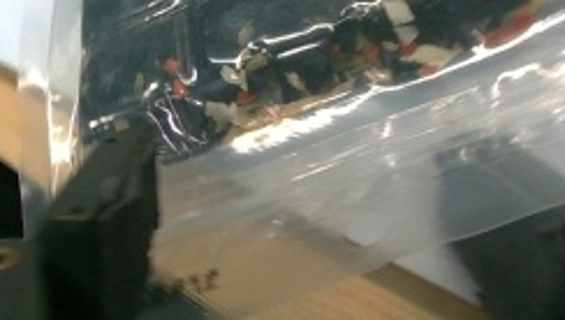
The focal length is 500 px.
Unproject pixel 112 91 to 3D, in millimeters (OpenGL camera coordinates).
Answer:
(-44, 17, -126)

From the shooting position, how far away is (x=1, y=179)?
32.9 centimetres

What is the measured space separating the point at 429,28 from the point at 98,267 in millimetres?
68

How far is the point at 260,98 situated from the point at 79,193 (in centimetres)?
4.2

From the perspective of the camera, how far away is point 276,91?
100 millimetres

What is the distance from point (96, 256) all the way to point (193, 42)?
0.194 feet

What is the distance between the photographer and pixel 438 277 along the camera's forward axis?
0.100 metres

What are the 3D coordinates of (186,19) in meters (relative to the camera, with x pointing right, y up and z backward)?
(-0.024, 0.035, -0.123)

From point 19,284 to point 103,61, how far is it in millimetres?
87

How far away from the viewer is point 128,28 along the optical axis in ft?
0.456

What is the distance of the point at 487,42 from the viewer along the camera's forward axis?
91 mm

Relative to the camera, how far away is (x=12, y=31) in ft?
0.663

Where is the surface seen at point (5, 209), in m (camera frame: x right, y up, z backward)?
(-0.182, -0.033, -0.321)

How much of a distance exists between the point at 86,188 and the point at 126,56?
6.7 centimetres

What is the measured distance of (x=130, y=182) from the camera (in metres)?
0.078

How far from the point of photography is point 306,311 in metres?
0.112

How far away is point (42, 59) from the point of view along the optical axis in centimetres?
18.4

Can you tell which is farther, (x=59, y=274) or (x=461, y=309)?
(x=461, y=309)
